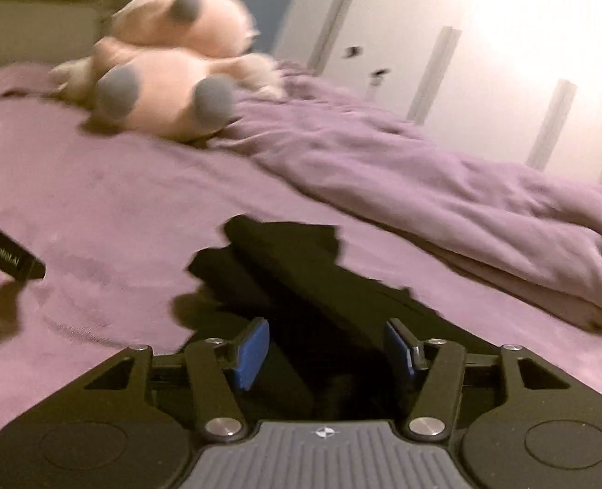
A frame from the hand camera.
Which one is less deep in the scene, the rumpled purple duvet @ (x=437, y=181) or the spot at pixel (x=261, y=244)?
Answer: The spot at pixel (x=261, y=244).
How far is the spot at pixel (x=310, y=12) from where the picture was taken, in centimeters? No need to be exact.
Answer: 210 centimeters.
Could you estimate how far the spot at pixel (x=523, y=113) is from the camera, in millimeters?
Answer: 1624 millimeters.
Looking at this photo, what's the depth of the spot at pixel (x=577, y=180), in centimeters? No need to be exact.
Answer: 154 centimeters.
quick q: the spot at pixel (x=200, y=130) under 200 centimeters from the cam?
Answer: Yep.
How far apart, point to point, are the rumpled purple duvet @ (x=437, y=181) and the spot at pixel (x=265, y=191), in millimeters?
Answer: 338 millimeters.
